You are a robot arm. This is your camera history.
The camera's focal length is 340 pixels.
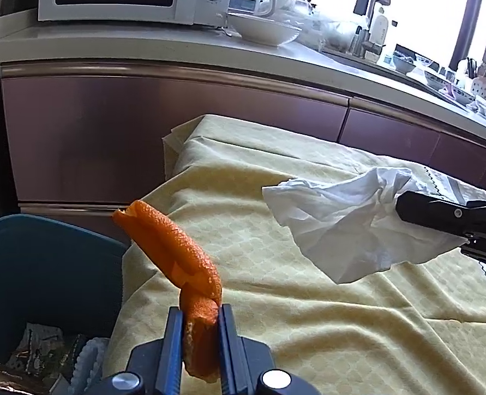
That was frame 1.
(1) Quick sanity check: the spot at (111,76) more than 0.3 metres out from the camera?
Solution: yep
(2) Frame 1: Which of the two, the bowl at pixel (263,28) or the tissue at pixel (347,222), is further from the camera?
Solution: the bowl
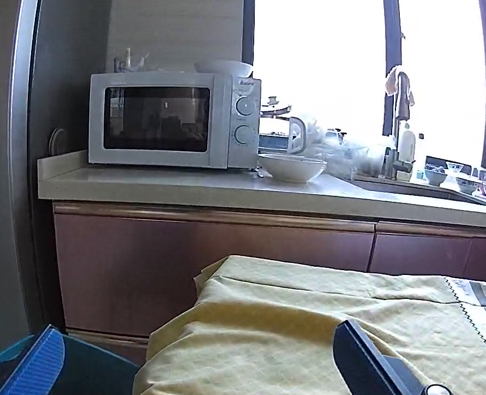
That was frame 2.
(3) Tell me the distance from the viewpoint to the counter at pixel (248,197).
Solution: about 0.68 metres
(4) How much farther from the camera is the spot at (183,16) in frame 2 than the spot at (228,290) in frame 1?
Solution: 0.90 metres
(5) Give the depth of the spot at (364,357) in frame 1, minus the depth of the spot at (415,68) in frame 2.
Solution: -1.20 metres
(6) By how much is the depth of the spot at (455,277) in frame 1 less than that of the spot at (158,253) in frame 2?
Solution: 0.38 metres
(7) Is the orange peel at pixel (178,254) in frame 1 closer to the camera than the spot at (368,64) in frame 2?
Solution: yep
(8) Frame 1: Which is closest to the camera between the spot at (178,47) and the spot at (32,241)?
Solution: the spot at (32,241)
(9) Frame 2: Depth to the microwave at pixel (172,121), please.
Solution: about 0.83 metres
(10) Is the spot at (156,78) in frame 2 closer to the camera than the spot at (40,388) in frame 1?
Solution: nope
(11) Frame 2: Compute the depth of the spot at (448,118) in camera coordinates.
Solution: about 1.47 metres
